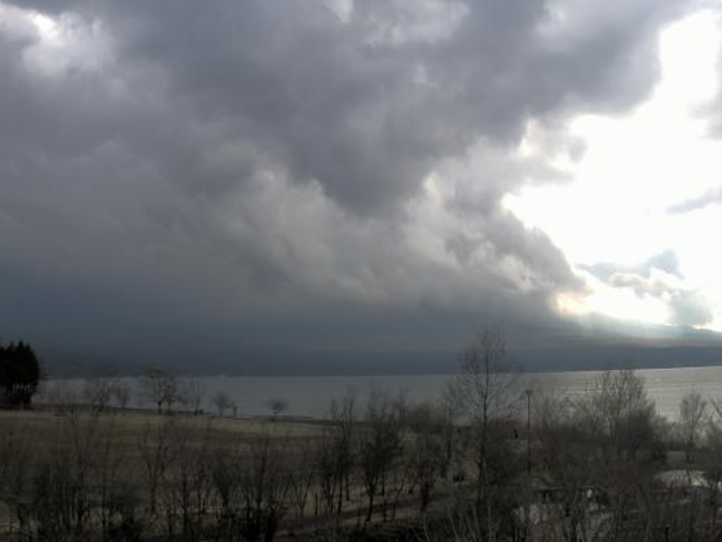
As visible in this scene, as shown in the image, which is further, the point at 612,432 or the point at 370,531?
the point at 612,432

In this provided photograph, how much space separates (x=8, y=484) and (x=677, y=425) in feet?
210

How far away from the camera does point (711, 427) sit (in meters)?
56.8

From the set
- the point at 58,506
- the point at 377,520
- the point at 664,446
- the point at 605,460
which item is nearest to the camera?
the point at 58,506

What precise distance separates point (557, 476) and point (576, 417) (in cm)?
3188

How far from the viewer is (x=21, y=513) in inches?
1270

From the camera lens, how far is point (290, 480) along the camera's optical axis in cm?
4332

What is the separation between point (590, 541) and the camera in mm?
12744

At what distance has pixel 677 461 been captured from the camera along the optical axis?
209 feet

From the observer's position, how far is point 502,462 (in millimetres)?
50434

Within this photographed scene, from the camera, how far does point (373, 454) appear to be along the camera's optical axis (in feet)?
174

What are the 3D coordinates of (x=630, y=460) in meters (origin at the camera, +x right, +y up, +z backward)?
(12.64, -8.88, -37.35)

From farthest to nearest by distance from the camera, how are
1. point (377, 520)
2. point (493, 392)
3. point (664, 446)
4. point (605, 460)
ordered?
point (664, 446)
point (493, 392)
point (377, 520)
point (605, 460)

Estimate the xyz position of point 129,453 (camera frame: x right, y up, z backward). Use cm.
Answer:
(-1830, -1443, -6150)

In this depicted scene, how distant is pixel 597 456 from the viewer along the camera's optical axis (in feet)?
141

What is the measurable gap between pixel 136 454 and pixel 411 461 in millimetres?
21680

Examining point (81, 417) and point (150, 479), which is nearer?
point (150, 479)

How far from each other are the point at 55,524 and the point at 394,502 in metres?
26.4

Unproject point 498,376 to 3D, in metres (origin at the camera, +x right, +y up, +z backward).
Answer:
(10.96, -8.40, -62.99)

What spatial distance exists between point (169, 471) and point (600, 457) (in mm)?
25691

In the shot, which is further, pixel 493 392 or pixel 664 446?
pixel 664 446

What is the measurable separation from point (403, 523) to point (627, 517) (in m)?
35.5

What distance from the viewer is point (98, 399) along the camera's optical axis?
59857mm
